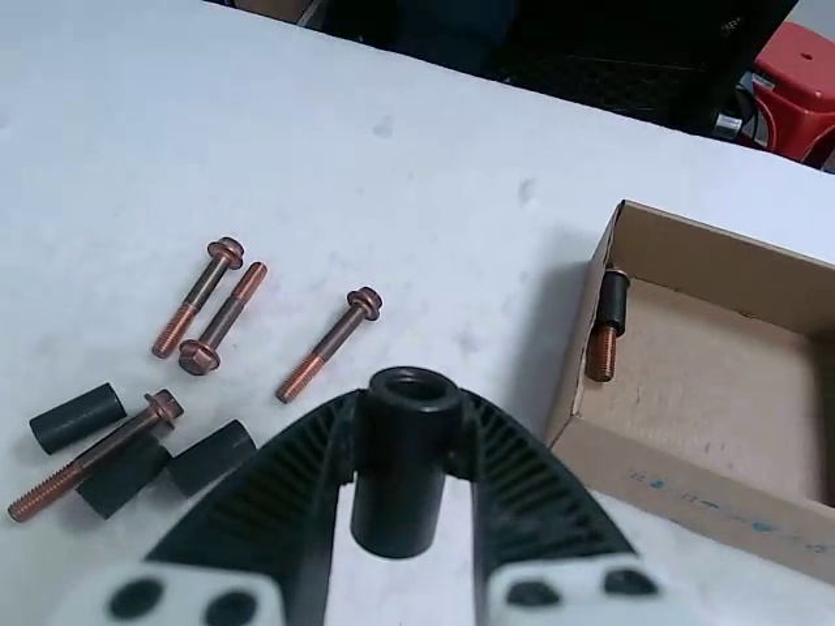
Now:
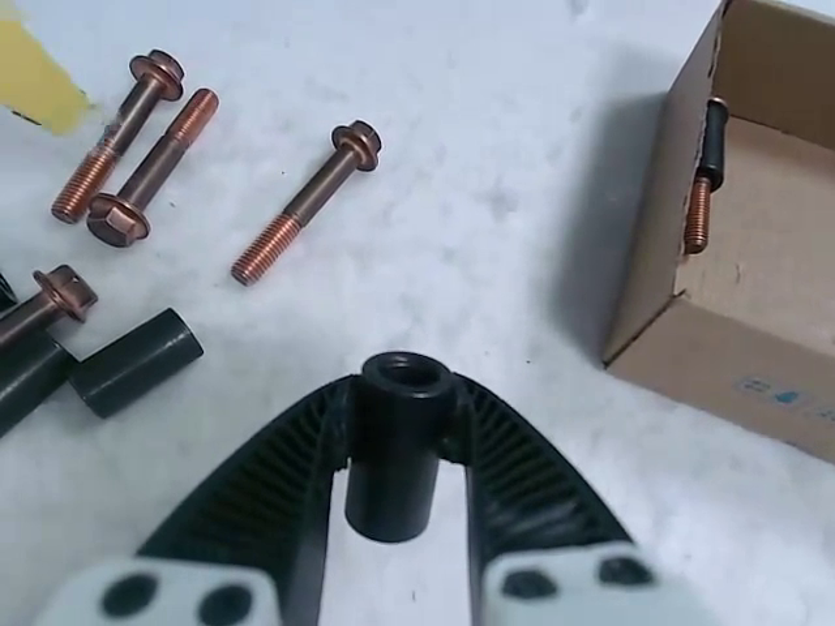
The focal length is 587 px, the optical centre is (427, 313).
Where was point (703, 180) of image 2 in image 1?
[610, 329]
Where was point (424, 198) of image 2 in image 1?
[412, 340]
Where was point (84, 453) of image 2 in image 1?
[173, 522]
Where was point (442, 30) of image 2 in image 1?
[427, 216]
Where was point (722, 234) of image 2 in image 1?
[626, 367]
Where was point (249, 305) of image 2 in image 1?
[288, 418]
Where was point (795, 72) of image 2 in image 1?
[674, 253]
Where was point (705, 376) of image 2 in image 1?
[603, 470]
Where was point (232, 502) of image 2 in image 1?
on the gripper
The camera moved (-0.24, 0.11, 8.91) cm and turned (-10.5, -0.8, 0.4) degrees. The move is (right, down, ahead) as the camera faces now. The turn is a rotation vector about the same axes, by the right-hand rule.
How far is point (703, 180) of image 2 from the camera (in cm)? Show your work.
Match in image 1: (610, 329)
Lens distortion: small
Without the rotation = (610, 329) rotated by (10.5, 0.8, -0.4) degrees = (621, 219)
Disparity in x = 621 − 703 = -82 px
Pixels from centre = 621 − 427 = 194 px
Depth = (focal length × move right − pixels from centre × move ahead) ÷ disparity = (587 × (-0.24) − 194 × 8.91) ÷ (-82) = (-140.88 − 1728.54) ÷ (-82) = -1869.42 ÷ (-82) = 22.8 cm
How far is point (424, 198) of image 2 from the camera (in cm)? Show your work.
Match in image 1: (412, 340)
Lens distortion: small
Without the rotation = (412, 340) rotated by (10.5, 0.8, -0.4) degrees = (420, 232)
Disparity in y = 232 − 198 = 34 px
Pixels from centre = 232 − 313 = -81 px
Depth = (focal length × move down − pixels from centre × move ahead) ÷ disparity = (587 × 0.11 − (-81) × 8.91) ÷ 34 = (64.57 − (-721.71)) ÷ 34 = 786.28 ÷ 34 = 23.1 cm
